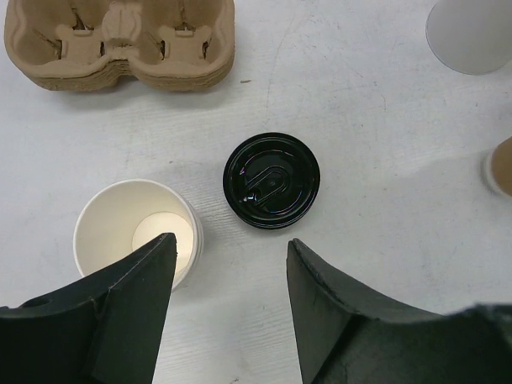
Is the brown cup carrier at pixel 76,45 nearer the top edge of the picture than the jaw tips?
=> Yes.
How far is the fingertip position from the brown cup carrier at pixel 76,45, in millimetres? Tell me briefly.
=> Looks like 319 mm.
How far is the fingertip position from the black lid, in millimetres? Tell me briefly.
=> Looks like 180 mm.
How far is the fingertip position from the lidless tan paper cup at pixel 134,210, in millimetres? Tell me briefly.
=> Looks like 161 mm.
